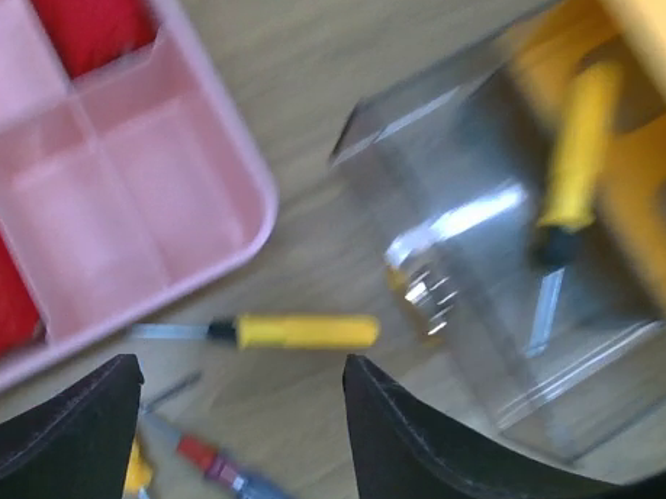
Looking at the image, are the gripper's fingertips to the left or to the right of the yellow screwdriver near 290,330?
Left
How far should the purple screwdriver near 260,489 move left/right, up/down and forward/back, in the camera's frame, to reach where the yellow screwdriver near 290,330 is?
0.018 m right, 0.091 m up and 0.007 m forward
